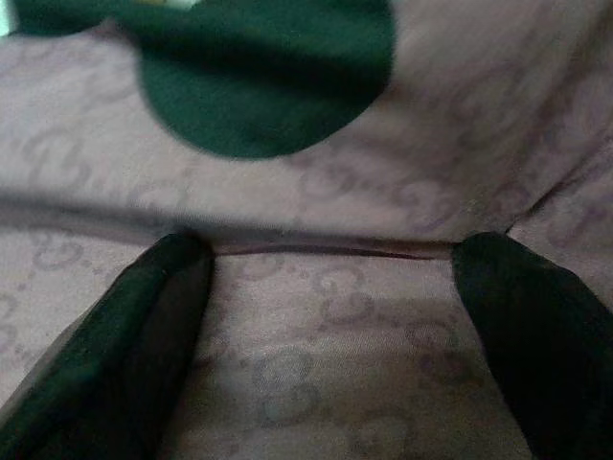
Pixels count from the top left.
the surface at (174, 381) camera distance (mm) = 74
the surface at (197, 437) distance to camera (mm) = 75
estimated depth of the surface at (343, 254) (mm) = 95
